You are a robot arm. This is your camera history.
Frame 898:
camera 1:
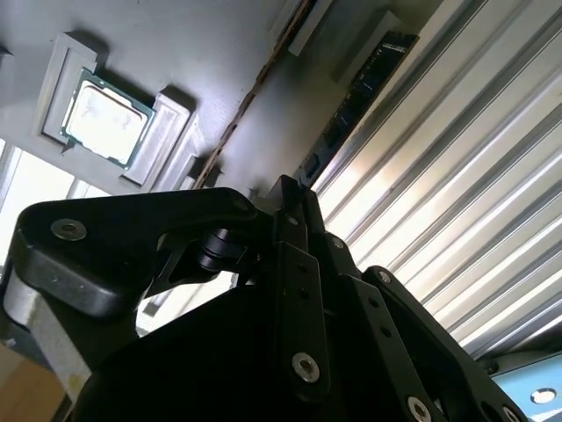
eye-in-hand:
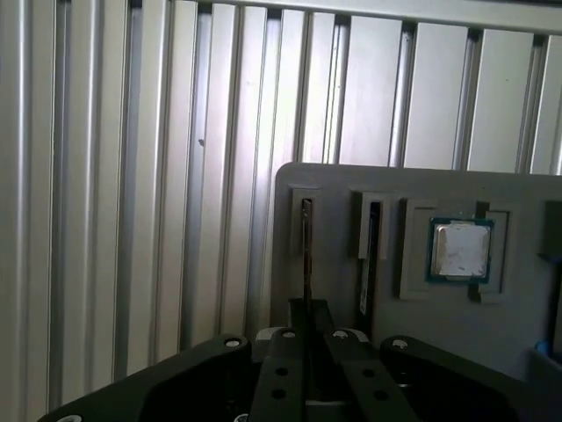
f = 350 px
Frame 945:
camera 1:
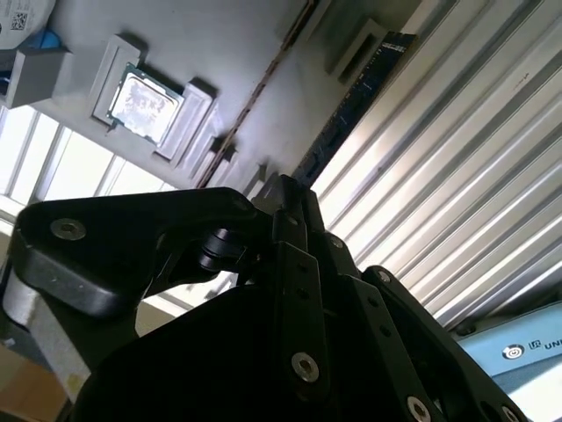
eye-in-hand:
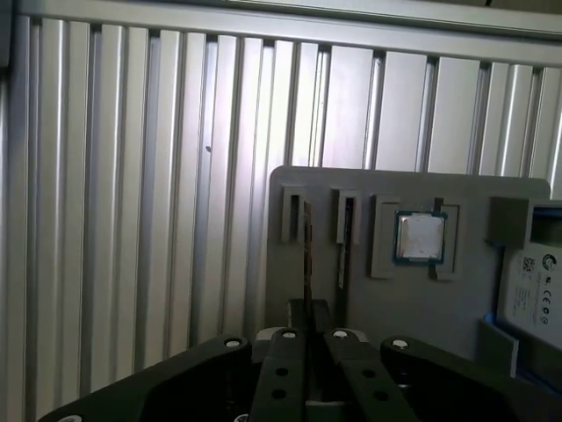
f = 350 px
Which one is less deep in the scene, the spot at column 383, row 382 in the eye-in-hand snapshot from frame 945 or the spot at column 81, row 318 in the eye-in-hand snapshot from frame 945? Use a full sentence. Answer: In the depth comparison of the spot at column 383, row 382 in the eye-in-hand snapshot from frame 945 and the spot at column 81, row 318 in the eye-in-hand snapshot from frame 945, the closer one is the spot at column 383, row 382 in the eye-in-hand snapshot from frame 945.
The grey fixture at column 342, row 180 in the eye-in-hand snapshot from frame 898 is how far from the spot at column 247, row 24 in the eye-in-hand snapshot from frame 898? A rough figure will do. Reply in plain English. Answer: Straight-line distance, the spot at column 247, row 24 in the eye-in-hand snapshot from frame 898 to the grey fixture at column 342, row 180 in the eye-in-hand snapshot from frame 898: 10 cm.
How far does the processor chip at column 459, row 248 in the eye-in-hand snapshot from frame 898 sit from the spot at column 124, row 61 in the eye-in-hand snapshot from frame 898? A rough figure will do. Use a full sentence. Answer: In the real scene, the spot at column 124, row 61 in the eye-in-hand snapshot from frame 898 and the processor chip at column 459, row 248 in the eye-in-hand snapshot from frame 898 are separated by 22 cm, point to point.
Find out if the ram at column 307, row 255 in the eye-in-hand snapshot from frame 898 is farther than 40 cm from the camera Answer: No.
